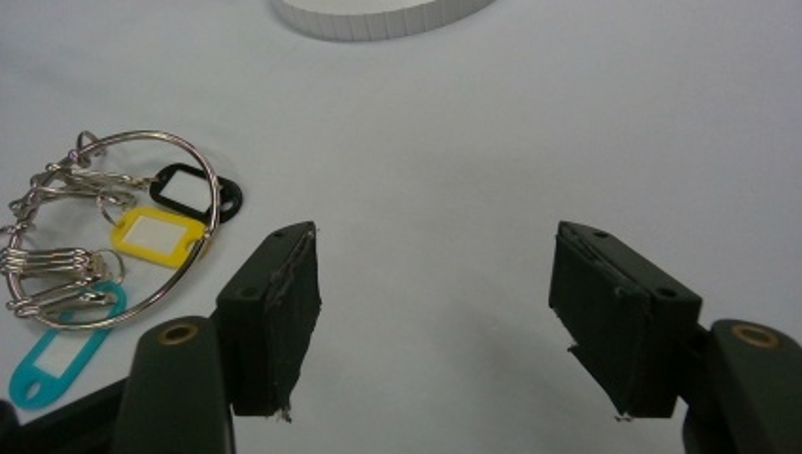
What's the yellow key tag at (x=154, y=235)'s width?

Roughly 2.2 centimetres.

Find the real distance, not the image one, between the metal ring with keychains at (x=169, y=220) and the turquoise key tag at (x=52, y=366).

Roughly 6.6 centimetres.

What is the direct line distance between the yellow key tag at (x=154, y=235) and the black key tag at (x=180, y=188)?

Roughly 2.5 centimetres.

